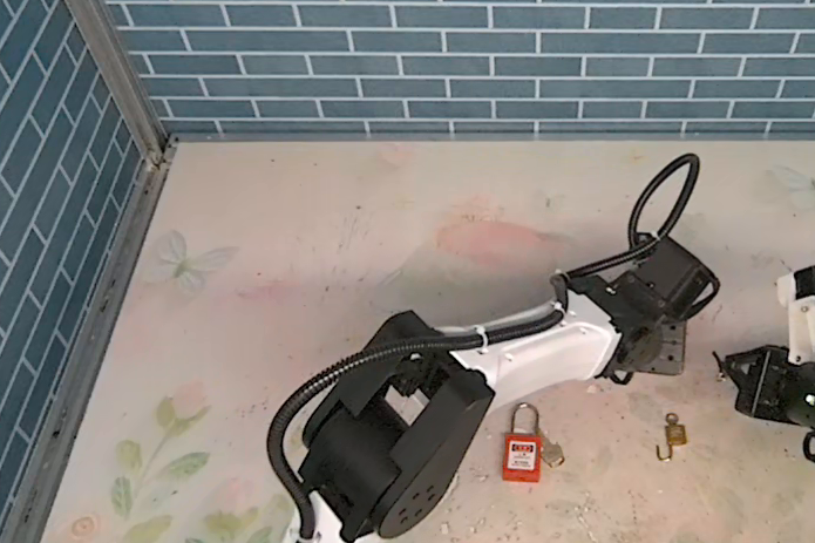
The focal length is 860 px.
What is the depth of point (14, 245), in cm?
94.6
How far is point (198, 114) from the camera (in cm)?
123.9
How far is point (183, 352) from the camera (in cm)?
104.1
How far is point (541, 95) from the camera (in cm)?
121.7
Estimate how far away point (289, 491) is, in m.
0.565
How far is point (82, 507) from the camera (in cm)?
90.0
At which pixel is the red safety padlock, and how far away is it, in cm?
(523, 450), 91.7 cm
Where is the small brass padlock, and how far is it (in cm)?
(676, 433), 94.2 cm
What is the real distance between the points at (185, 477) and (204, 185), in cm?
43.3
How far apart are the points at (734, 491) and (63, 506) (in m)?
0.702
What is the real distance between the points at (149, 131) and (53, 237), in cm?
26.1
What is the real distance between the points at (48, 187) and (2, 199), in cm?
8.6
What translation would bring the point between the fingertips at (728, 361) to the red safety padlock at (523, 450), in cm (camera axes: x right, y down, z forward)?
-21.0, 10.1, 3.5
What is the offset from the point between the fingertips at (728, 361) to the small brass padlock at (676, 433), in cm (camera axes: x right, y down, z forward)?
-4.4, 8.8, 6.0
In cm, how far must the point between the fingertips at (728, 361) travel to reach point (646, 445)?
14.0
